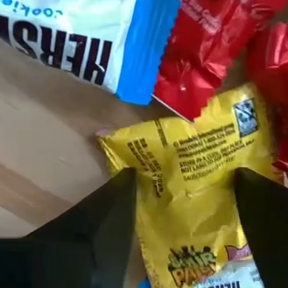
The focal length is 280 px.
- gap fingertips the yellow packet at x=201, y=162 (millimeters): 16
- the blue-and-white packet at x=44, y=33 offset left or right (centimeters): left 4
